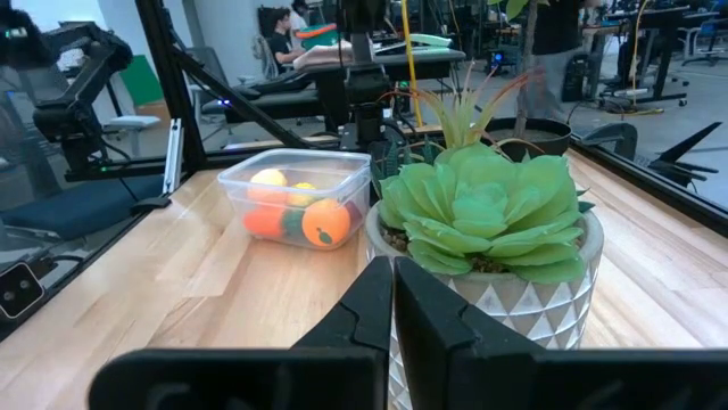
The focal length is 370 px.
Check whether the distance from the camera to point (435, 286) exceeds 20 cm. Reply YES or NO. NO
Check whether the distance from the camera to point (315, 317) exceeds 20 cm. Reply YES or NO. YES
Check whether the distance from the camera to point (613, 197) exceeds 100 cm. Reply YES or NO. NO
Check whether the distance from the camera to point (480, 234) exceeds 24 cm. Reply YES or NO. NO
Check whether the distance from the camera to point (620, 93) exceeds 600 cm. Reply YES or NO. NO
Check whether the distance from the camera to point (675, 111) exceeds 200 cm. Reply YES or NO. YES
